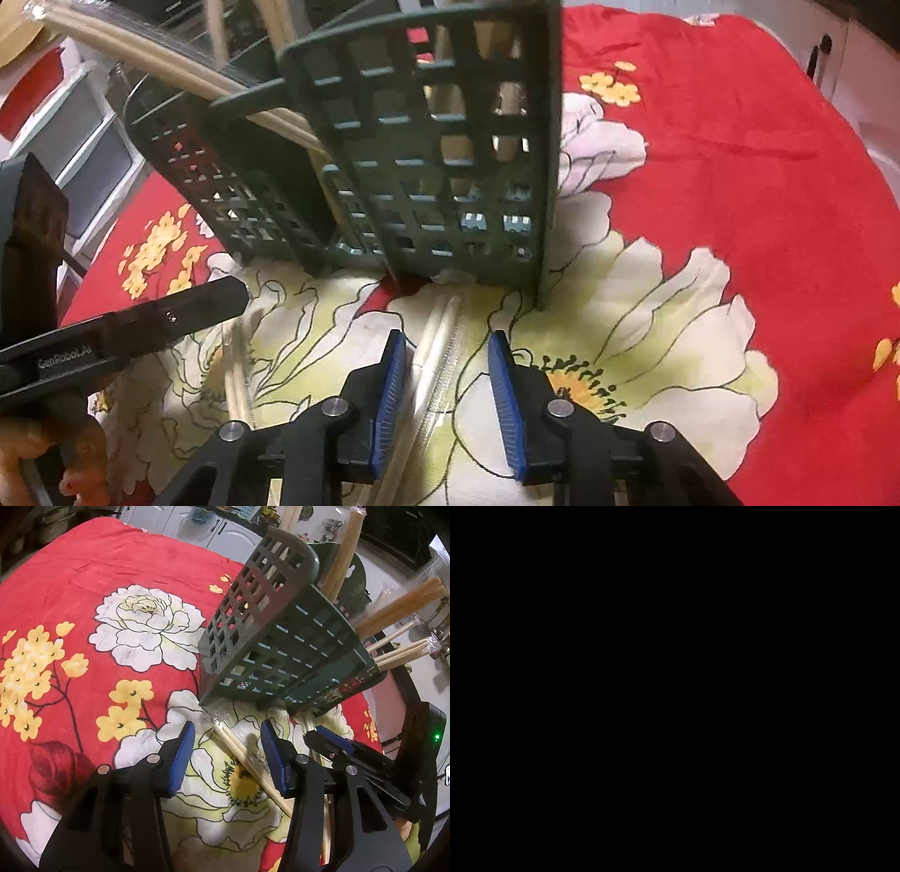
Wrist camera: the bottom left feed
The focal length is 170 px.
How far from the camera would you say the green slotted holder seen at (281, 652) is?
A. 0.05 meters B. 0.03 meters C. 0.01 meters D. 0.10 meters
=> D
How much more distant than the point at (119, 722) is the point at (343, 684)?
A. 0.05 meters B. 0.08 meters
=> A
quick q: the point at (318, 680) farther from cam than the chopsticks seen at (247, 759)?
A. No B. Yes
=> B
